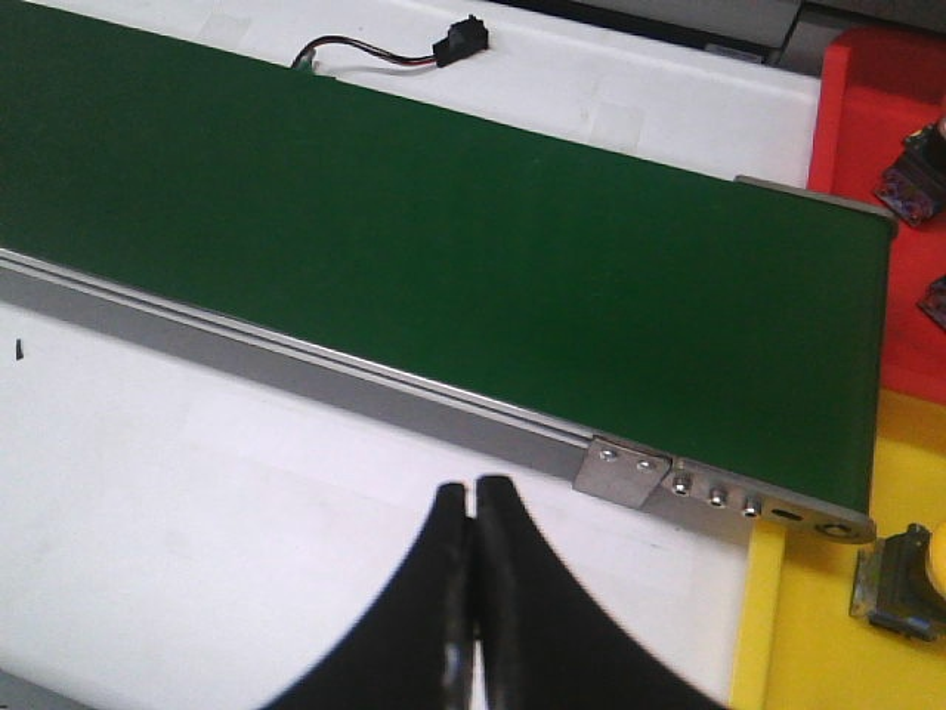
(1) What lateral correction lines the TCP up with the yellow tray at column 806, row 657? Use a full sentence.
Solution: The side-to-side move that centers the gripper on the yellow tray at column 806, row 657 is 0.144 metres right.
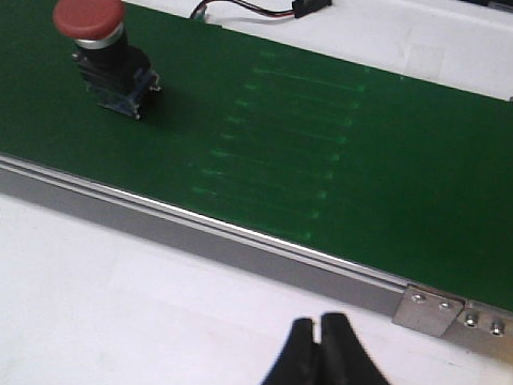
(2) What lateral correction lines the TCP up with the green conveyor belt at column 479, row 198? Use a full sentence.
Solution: The side-to-side move that centers the gripper on the green conveyor belt at column 479, row 198 is 0.097 metres right.
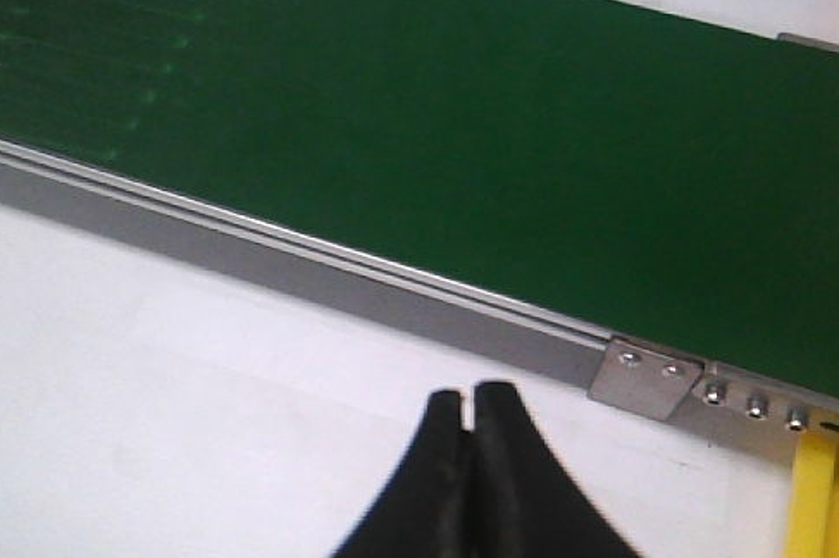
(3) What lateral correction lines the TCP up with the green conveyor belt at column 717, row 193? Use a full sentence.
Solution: The side-to-side move that centers the gripper on the green conveyor belt at column 717, row 193 is 0.093 metres right.
